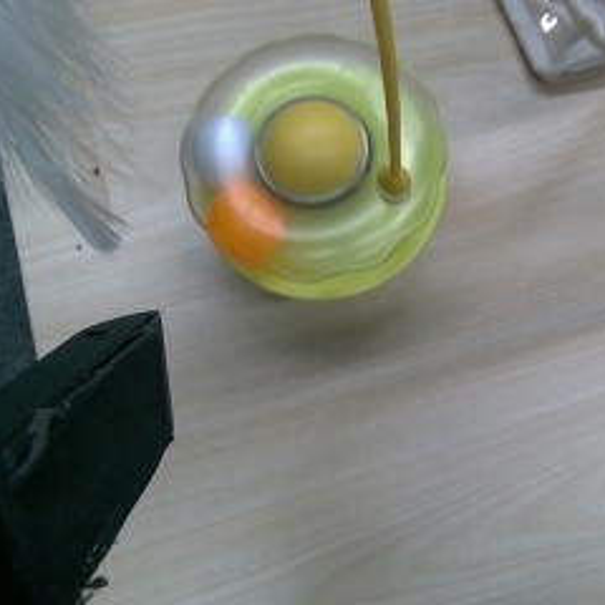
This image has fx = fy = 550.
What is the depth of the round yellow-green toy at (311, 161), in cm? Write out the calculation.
True span: about 8.4 cm
Edges: (220, 82), (414, 251)
Span in pixels = sqrt((414 - 220)^2 + (251 - 82)^2) = 257 px
Depth = focal length * true span / span in pixels = 550 * 8.4 / 257 = 18.0 cm
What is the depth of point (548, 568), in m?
0.21
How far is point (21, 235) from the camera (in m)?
0.21
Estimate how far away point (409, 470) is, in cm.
21.2
